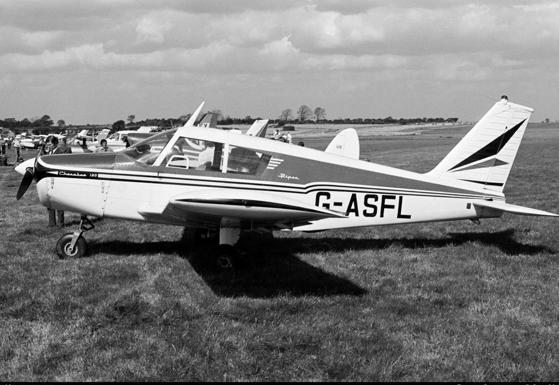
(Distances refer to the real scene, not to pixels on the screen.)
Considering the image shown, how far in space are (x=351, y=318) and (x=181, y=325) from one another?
1.77m

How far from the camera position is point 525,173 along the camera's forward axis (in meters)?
18.9

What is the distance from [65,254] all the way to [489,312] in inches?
225

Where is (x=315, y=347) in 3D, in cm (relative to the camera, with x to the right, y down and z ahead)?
(33, 143, 465)

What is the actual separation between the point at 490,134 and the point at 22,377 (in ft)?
23.6

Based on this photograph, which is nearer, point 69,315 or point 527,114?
point 69,315

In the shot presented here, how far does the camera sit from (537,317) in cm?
544

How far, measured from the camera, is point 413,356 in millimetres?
4534

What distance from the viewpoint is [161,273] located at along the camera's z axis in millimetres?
6692

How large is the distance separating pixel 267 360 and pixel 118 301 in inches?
77.5

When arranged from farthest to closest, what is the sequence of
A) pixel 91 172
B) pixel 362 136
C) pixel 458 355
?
pixel 362 136
pixel 91 172
pixel 458 355

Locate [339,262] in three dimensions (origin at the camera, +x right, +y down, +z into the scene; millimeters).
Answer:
(900, 1046, 7496)

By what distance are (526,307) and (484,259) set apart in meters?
1.86

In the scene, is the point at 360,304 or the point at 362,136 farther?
the point at 362,136

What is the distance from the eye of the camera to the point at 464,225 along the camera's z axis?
10.2 m

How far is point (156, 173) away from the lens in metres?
6.93

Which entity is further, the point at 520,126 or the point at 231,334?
the point at 520,126

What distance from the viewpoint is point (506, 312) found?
219 inches

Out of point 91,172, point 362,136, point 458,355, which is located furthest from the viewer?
point 362,136

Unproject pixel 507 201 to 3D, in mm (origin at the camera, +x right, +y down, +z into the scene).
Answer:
(5718, 229, 12586)

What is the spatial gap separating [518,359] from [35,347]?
4.29m

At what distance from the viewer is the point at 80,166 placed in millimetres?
7034

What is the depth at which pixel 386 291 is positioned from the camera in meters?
6.22
